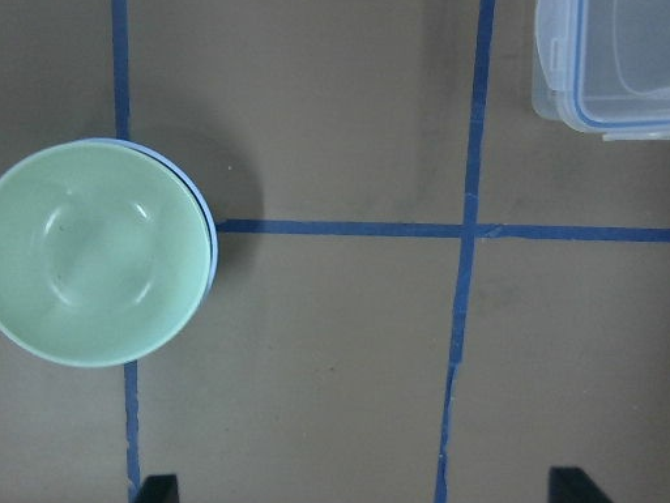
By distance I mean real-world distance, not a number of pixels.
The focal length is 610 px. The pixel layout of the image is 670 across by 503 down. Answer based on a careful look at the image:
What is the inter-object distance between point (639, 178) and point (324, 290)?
0.781 ft

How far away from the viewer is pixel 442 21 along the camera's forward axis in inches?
16.25

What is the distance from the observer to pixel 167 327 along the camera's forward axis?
15.21 inches

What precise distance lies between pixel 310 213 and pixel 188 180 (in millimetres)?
96

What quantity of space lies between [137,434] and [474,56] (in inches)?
14.73

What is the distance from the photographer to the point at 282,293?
448mm

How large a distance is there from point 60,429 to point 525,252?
14.92 inches

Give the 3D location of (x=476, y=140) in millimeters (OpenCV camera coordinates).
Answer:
(98, -77, 430)

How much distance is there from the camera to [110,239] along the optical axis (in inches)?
16.60

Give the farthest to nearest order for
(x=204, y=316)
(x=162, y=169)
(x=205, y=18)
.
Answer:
(x=204, y=316) > (x=205, y=18) > (x=162, y=169)

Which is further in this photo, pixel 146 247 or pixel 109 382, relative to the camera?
pixel 109 382

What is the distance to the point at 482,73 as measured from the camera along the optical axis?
0.42 m

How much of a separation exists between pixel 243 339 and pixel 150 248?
0.10 m

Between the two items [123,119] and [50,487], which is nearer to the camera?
[123,119]

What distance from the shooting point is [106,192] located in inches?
16.04

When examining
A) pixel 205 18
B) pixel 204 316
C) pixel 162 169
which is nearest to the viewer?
pixel 162 169

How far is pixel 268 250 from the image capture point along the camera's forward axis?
17.38 inches

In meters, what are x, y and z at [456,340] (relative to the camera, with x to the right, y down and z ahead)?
(0.091, 0.067, 0.460)

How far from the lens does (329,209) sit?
1.432 feet

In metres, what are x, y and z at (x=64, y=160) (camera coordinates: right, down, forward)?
(-0.164, -0.055, 0.364)

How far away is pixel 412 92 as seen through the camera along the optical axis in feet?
1.38

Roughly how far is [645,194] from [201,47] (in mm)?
328

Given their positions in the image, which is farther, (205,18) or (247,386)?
(247,386)
